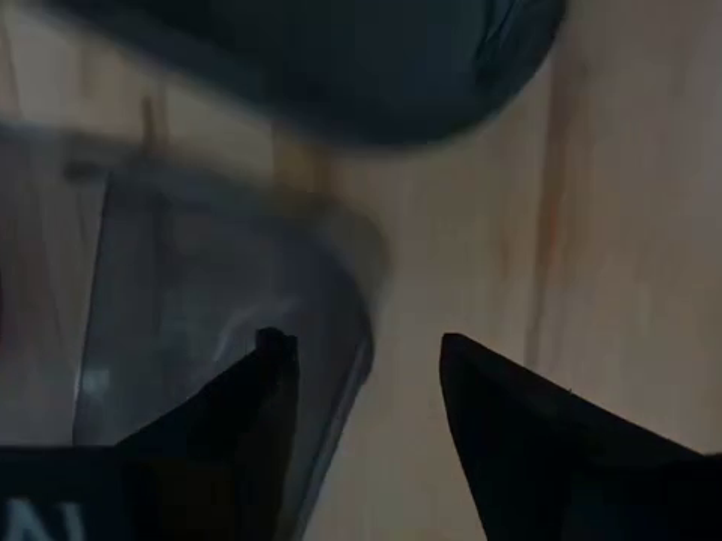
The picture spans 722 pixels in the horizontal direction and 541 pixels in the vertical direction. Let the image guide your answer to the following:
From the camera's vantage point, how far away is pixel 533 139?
0.166m

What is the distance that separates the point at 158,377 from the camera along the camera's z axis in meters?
0.224

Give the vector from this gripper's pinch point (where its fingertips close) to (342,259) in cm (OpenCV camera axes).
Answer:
(-1.2, -2.4, 8.0)

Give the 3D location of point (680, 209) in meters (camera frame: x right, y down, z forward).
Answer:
(0.105, -0.020, 0.165)

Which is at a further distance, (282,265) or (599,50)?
(282,265)

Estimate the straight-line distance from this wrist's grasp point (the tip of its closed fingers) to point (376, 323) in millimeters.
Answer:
84

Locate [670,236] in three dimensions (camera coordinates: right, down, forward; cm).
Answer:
(10.3, -1.1, 16.8)

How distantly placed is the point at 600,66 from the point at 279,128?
4.32 inches

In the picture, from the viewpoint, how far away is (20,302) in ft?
0.761

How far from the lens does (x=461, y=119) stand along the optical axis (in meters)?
0.166

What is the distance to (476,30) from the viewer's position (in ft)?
0.518

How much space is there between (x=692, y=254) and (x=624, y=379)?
50 mm

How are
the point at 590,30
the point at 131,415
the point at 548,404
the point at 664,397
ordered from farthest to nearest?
the point at 131,415, the point at 664,397, the point at 590,30, the point at 548,404

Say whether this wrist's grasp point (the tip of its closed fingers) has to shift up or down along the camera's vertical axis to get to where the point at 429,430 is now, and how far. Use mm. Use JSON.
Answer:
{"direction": "down", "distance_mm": 47}

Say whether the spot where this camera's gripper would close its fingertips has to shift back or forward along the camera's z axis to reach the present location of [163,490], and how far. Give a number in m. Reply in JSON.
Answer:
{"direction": "back", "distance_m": 0.074}

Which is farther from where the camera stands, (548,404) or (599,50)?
(599,50)

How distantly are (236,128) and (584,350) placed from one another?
155 mm

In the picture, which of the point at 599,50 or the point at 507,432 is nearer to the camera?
the point at 507,432

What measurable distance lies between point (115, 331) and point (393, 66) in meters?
0.170

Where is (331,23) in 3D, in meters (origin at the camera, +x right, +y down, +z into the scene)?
(-0.010, -0.085, 0.166)

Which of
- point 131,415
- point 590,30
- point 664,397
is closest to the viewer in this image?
point 590,30

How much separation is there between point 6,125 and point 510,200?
0.218m

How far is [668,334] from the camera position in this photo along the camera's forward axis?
0.176 metres

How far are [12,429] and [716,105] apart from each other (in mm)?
349

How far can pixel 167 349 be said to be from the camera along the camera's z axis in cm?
21.9

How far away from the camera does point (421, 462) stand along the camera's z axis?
20.8cm

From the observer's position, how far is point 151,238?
206 mm
